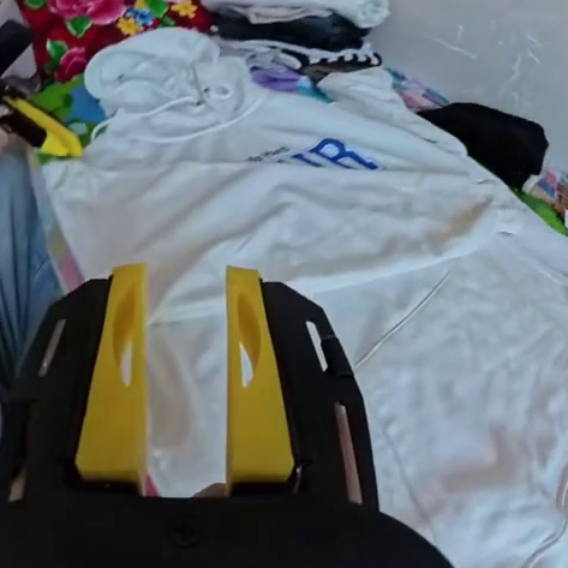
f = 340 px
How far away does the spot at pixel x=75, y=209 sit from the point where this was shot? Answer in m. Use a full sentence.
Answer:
From the viewpoint of this photo, the spot at pixel x=75, y=209 is 0.353 meters away.
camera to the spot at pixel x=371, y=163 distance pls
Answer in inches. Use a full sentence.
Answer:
The spot at pixel x=371, y=163 is at a depth of 19.7 inches.
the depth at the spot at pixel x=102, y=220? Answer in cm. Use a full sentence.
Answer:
The camera sees the spot at pixel x=102, y=220 at a depth of 34.4 centimeters.
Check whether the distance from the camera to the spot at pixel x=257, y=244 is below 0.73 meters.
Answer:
yes
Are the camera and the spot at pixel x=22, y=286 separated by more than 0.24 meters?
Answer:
yes
